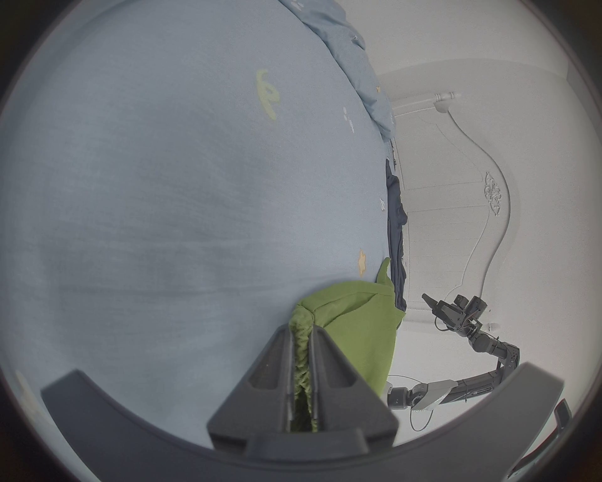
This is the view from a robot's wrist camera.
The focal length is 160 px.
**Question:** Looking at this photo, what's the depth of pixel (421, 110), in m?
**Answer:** Around 0.711m

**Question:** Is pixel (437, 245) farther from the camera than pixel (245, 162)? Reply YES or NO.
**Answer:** YES

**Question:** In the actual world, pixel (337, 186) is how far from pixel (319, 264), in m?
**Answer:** Around 0.093m

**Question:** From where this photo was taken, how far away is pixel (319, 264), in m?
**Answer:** Around 0.135m

